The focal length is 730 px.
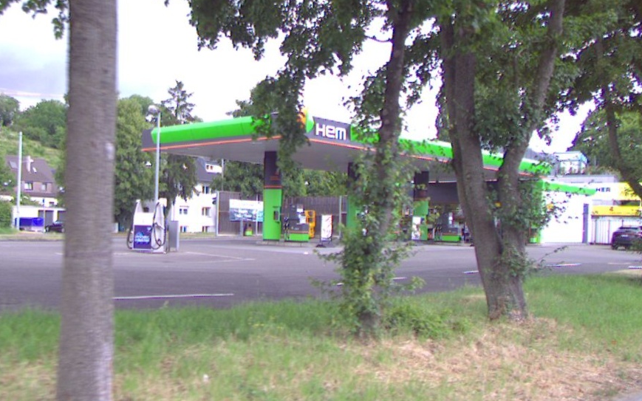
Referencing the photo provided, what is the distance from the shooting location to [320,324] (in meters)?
7.90

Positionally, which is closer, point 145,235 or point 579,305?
point 579,305

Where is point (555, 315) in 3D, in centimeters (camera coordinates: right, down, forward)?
(297, 146, 1030)

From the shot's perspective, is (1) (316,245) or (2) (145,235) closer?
(1) (316,245)

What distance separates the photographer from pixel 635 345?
913 cm

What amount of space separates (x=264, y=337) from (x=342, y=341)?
933 millimetres

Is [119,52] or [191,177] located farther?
[191,177]

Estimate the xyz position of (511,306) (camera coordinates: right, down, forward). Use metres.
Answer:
(2.33, 1.30, 9.84)

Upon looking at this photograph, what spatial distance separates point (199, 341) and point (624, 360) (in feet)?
14.9

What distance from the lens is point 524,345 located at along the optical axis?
8380mm

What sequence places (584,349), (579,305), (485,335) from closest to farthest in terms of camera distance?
(485,335)
(584,349)
(579,305)

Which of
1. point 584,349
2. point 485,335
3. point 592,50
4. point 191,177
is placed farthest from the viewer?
point 191,177

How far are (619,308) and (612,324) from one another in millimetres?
1742

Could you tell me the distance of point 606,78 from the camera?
1657 centimetres

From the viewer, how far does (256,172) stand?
61.4 m

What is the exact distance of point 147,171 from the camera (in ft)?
232

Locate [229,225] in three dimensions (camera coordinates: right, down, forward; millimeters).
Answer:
(-7382, 1877, 58390)

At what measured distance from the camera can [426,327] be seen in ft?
27.2

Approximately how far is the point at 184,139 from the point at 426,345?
27762 millimetres

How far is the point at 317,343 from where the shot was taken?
7.01 meters

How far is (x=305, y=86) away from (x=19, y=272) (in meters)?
7.54

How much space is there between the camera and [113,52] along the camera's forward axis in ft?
13.5

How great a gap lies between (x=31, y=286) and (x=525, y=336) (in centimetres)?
699
